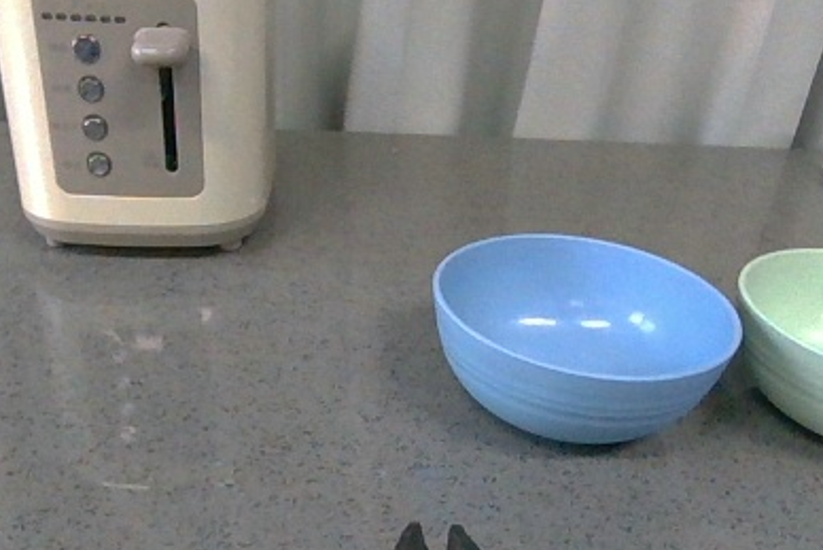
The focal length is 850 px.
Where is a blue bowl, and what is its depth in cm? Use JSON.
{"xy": [586, 338], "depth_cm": 42.5}
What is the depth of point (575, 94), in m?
0.748
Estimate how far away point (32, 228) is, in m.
0.549
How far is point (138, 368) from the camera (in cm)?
41.1
